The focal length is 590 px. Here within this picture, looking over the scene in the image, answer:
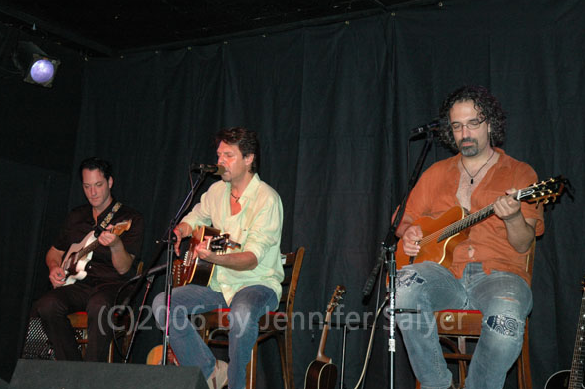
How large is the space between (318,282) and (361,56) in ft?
6.40

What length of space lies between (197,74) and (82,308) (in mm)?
2520

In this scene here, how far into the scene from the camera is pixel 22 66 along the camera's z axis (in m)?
5.57

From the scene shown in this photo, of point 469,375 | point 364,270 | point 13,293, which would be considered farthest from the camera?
point 13,293

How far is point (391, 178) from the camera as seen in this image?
4.70m

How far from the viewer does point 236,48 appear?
568 centimetres

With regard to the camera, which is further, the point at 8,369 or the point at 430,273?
the point at 8,369

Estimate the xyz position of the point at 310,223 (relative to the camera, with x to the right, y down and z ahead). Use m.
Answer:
(0.16, 0.24, 4.99)

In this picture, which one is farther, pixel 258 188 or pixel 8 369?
pixel 8 369

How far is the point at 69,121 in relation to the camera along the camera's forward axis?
247 inches

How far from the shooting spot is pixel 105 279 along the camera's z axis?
477 centimetres

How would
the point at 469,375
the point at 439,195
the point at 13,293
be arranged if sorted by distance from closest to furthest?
the point at 469,375 < the point at 439,195 < the point at 13,293

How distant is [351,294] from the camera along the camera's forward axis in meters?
4.69

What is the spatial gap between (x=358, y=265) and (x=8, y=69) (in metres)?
3.77

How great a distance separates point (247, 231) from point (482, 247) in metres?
1.56

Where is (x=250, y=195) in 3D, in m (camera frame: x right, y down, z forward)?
(-0.30, 0.01, 4.20)

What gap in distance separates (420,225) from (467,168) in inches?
18.4

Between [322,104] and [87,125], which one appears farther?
[87,125]

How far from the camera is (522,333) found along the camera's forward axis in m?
2.94

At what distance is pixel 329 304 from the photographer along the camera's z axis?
4.47 metres

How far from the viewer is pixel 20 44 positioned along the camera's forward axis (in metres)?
5.53

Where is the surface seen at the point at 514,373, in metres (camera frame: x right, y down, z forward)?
(1.53, 1.24, 4.06)

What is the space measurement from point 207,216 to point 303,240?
3.10 feet
